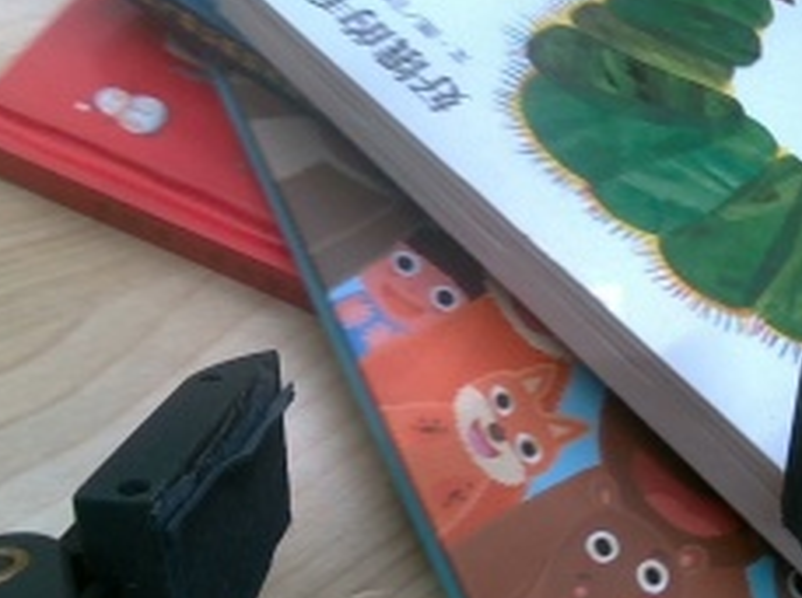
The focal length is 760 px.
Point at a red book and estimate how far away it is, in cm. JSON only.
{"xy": [99, 124], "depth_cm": 14.8}
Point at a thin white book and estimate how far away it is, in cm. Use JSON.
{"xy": [744, 180], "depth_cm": 14.2}
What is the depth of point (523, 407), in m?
0.134
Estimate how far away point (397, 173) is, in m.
0.135
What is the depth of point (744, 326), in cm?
12.8
